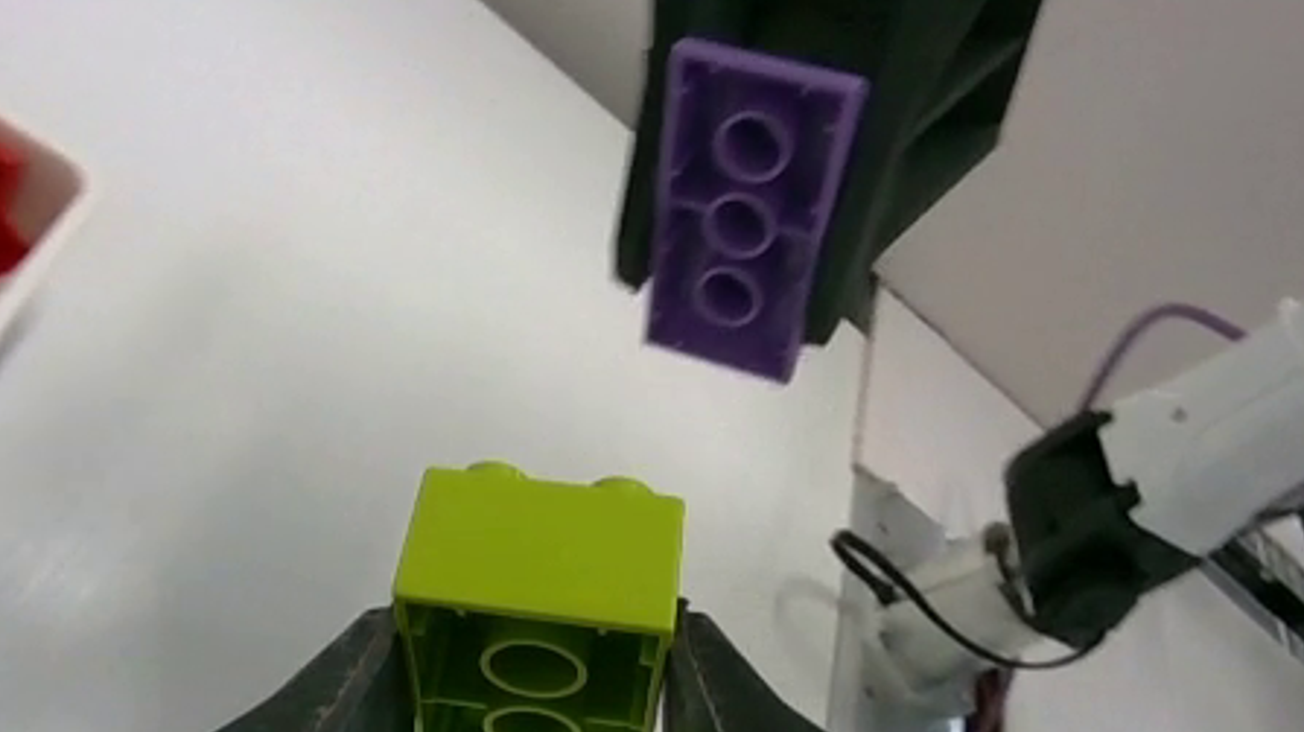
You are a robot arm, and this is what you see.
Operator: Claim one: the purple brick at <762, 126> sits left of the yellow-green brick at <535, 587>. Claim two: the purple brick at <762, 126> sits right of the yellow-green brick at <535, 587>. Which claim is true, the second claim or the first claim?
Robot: the second claim
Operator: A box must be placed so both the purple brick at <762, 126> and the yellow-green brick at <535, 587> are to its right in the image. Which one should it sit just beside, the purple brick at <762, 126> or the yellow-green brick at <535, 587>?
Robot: the yellow-green brick
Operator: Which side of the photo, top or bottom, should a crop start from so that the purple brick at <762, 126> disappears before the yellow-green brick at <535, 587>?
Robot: top
